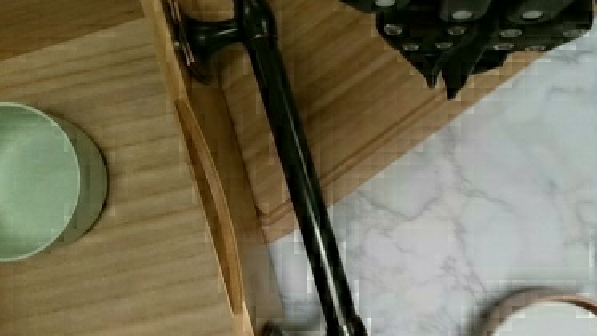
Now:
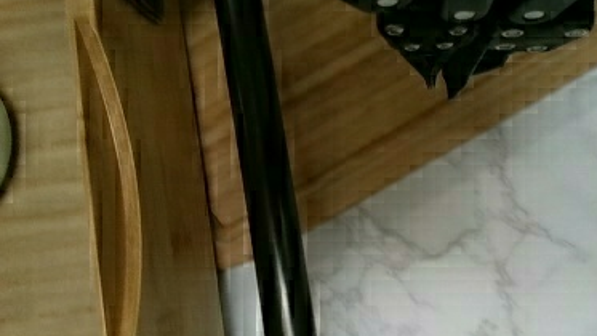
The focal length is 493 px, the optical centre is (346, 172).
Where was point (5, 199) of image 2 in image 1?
[107, 212]
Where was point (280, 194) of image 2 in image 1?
[313, 195]
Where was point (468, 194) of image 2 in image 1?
[430, 174]
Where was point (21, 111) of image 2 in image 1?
[106, 149]
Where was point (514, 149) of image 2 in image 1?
[459, 140]
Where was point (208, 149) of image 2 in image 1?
[248, 162]
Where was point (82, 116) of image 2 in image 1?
[189, 162]
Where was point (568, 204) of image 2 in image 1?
[498, 174]
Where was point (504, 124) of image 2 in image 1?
[452, 122]
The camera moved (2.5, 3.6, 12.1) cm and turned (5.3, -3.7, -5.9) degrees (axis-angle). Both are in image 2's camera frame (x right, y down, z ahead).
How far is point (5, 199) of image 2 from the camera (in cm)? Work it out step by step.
In image 1: (107, 212)
Lens distortion: small
With the camera's turn undone = (107, 212) rotated by (-5.3, 3.7, 5.9) degrees = (138, 234)
Shift in x = 138 - 5 = 133 px
Pixels from centre = 138 - 346 = -208 px
Depth = (focal length · move right - pixels from centre · move ahead) / shift = (493 · 2.5 - (-208) · 12.1) / 133 = (1232.5 - (-2516.8)) / 133 = 3749.3 / 133 = 28.2 cm
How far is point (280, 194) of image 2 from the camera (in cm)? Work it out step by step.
In image 1: (313, 195)
Lens distortion: small
With the camera's turn undone = (313, 195) rotated by (-5.3, 3.7, 5.9) degrees = (340, 239)
Shift in x = 340 - 280 = 60 px
Pixels from centre = 340 - 346 = -6 px
Depth = (focal length · move right - pixels from centre · move ahead) / shift = (493 · 2.5 - (-6) · 12.1) / 60 = (1232.5 - (-72.6)) / 60 = 1305.1 / 60 = 21.8 cm
